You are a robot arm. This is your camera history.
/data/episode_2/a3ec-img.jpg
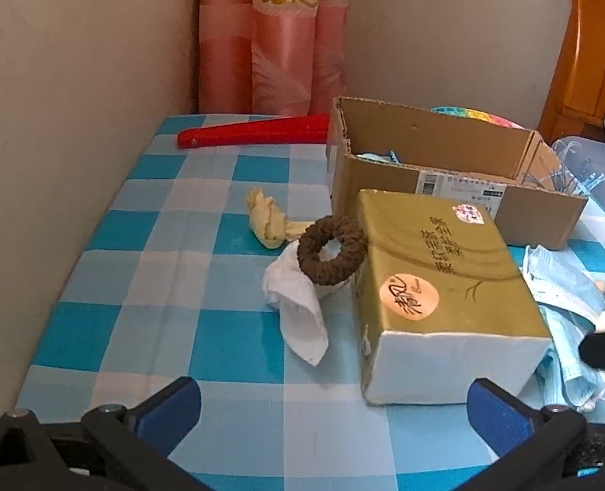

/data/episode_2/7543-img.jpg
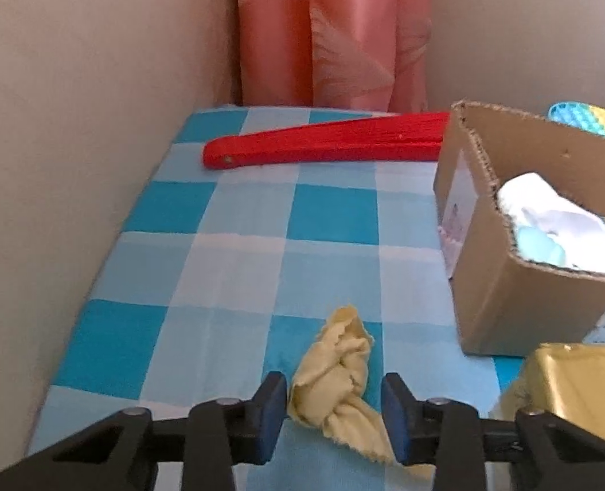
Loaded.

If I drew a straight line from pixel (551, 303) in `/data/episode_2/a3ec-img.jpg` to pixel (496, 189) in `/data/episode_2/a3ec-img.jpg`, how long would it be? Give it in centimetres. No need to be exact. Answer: 10 centimetres
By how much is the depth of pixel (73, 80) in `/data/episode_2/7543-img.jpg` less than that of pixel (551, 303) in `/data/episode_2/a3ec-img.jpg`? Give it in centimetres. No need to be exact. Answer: 7 centimetres
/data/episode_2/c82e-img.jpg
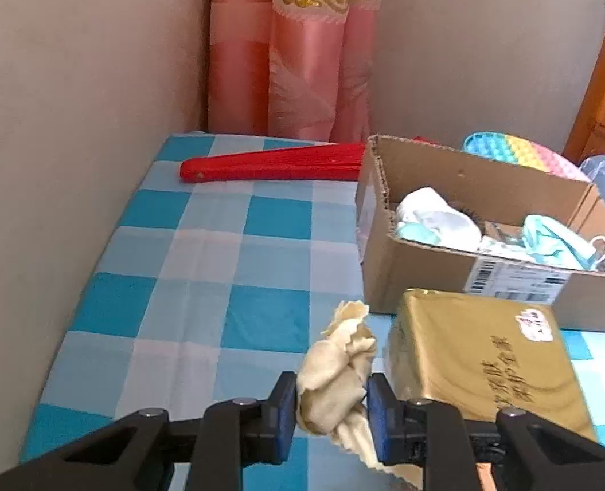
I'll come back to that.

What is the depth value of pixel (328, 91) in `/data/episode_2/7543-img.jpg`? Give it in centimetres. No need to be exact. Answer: 45 centimetres
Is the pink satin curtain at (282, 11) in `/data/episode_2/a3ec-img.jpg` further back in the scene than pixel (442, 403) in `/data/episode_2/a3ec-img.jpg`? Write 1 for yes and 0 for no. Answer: 1
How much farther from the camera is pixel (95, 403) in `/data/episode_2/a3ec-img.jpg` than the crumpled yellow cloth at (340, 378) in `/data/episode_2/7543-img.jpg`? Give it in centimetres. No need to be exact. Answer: 7 centimetres
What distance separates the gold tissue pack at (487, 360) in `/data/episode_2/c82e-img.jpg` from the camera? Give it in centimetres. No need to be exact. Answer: 19 centimetres
